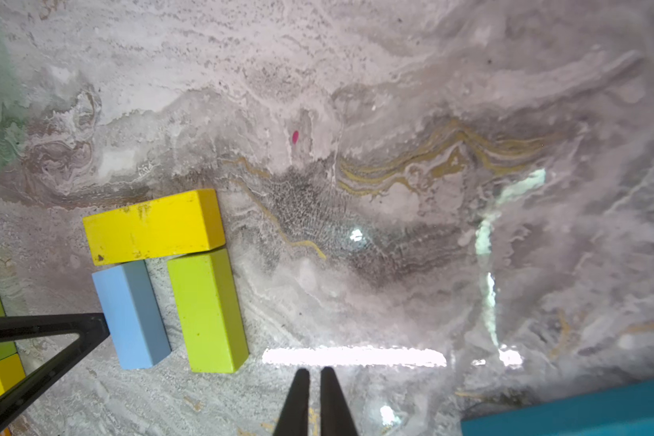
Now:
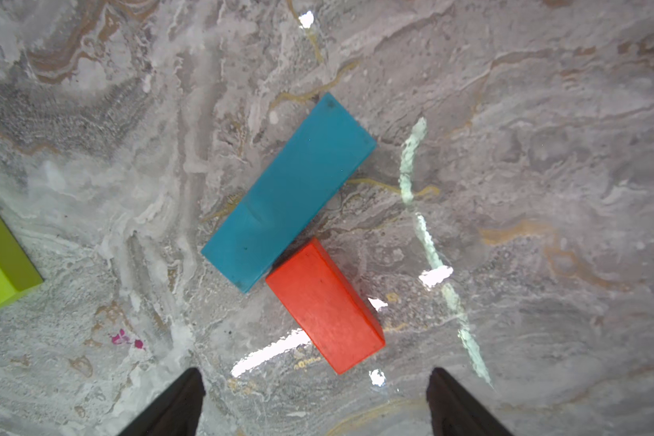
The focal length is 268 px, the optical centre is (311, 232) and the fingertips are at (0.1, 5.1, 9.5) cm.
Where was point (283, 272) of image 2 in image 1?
out of view
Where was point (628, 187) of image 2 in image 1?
out of view
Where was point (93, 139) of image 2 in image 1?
[368, 262]
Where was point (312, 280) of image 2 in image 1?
out of view
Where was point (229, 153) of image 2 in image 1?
[535, 347]
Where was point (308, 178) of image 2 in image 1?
out of view
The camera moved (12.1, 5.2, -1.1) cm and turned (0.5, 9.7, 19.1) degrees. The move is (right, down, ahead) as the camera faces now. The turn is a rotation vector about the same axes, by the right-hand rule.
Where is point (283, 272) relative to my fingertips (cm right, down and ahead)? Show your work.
In image 1: out of view, so can't triangulate
Estimated depth ≈ 12.7 cm
Right of the camera = (x - centre x) × depth / focal length = (283 - 311) × 12.7 / 268 = -1.3 cm
Down from the camera = (y - centre y) × depth / focal length = (272 - 232) × 12.7 / 268 = 1.9 cm
Offset = (right, down, depth) - fingertips = (-1.3, 1.9, 12.7) - (0.1, 5.1, 9.5) = (-1.4, -3.2, 3.2) cm
Between the fingers? no
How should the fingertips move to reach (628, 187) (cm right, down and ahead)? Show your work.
In image 1: out of view, so can't triangulate
Estimated depth ≈ 11.9 cm
Right of the camera ≈ 14.2 cm
Down from the camera ≈ -1.8 cm
Offset = (right, down, depth) - fingertips = (14.2, -1.8, 11.9) - (0.1, 5.1, 9.5) = (14.1, -6.9, 2.4) cm
Between the fingers? no
